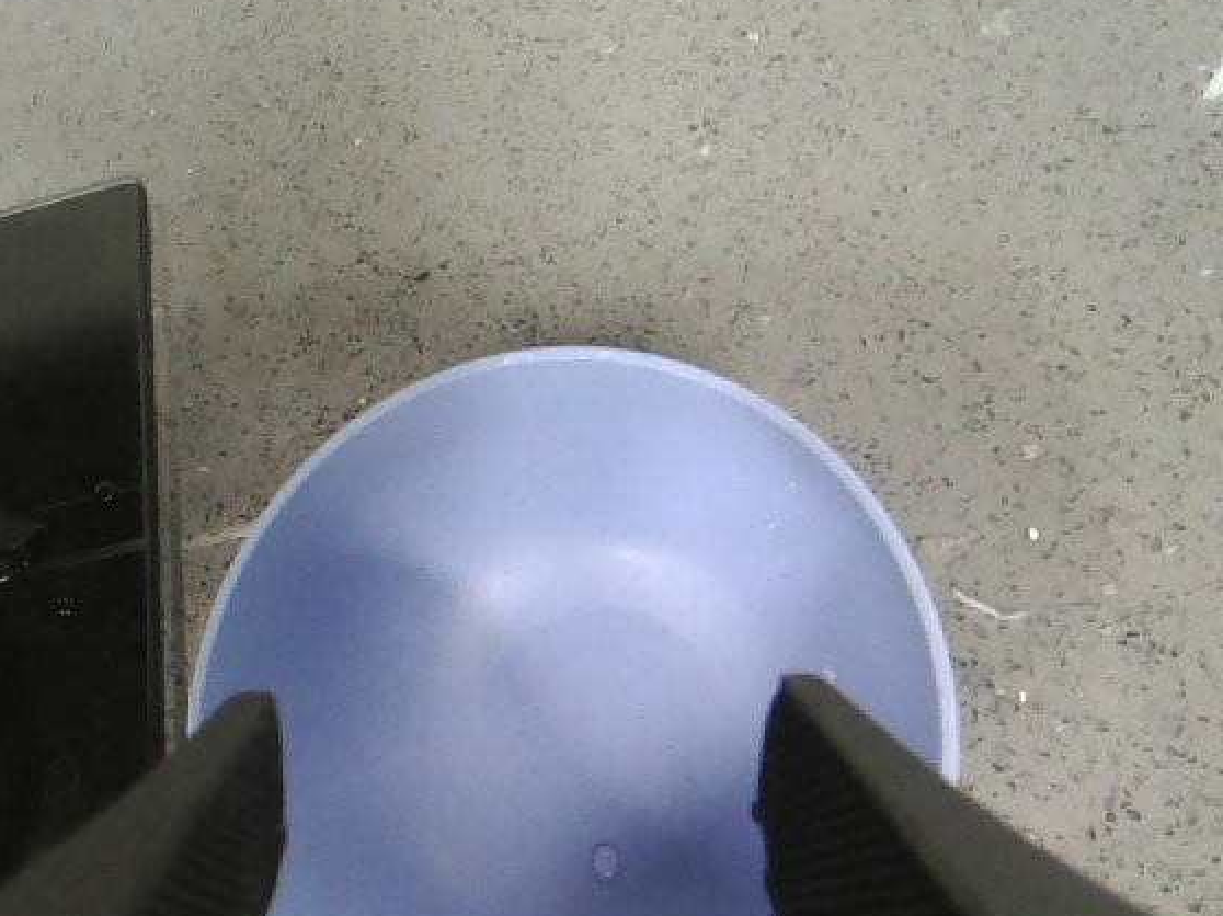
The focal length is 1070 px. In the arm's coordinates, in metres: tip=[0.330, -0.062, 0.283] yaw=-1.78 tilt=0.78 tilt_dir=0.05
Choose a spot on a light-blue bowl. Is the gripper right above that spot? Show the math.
Light-blue bowl: pixel (524, 608)
Spot straight below the gripper: (696, 835)
Offset right in the image ~ -0.040 m
Offset up in the image ~ 0.058 m
Image right, in the arm's axes = (cos(yaw), sin(yaw)) = (cos(-1.78), sin(-1.78)) = (-0.208, -0.978)
Image up, in the arm's axes = (-sin(yaw), cos(yaw)) = (0.978, -0.208)
Move = offset right * image right + offset up * image up = -0.040 * (-0.208, -0.978) + 0.058 * (0.978, -0.208) = (0.065, 0.027) m
Goal = tip + move = (0.330, -0.062) + (0.065, 0.027) = (0.395, -0.035) m
Length of the move = sqrt(0.065**2 + 0.027**2) = 0.070 m
Lined up (within 0.02 m)? 0.070 >= 0.02, so no
